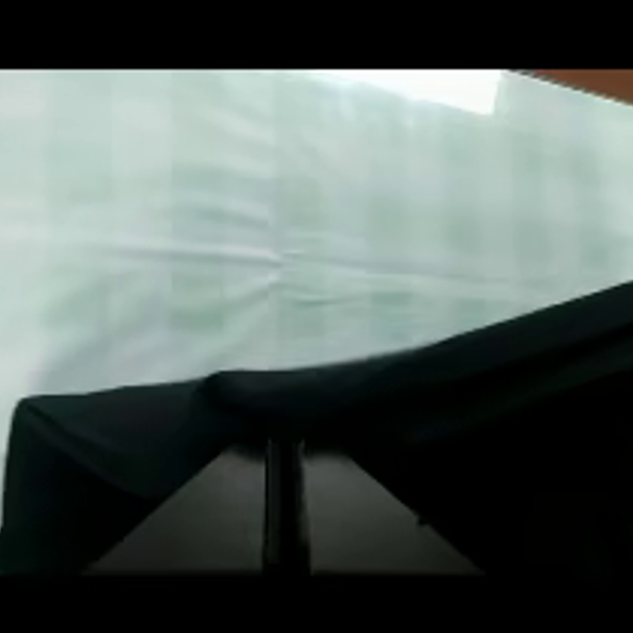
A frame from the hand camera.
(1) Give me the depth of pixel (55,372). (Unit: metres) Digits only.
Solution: 0.416
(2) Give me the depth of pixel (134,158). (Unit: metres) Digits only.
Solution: 0.462
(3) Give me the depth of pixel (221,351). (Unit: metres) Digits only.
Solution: 0.467
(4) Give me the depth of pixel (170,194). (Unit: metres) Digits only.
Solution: 0.471
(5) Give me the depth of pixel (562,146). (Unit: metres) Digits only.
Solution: 0.669
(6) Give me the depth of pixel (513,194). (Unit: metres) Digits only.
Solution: 0.627
